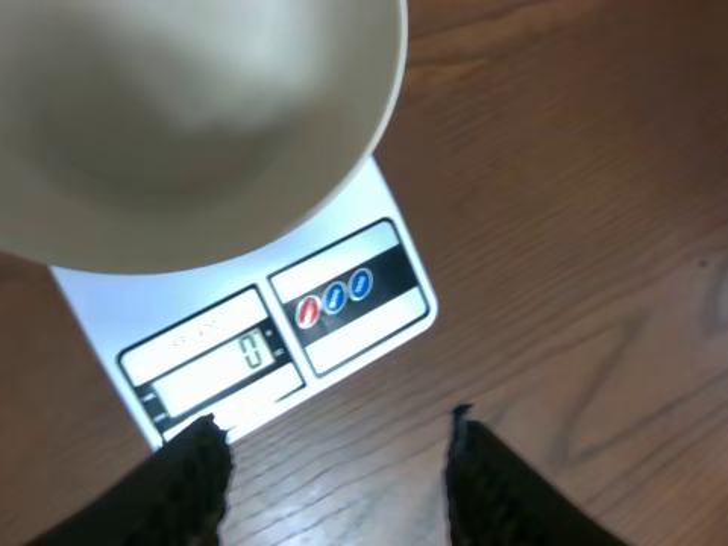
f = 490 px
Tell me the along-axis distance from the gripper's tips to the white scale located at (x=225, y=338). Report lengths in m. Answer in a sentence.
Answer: In the pointing direction, the distance still to close between the jaws and the white scale located at (x=225, y=338) is 0.116 m.
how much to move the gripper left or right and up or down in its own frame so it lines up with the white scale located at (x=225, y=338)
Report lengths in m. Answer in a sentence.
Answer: The in-plane displacement from the gripper axis to the white scale located at (x=225, y=338) amounts to 0.053 m left and 0.052 m down.
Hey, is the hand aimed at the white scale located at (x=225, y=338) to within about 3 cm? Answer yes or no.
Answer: no
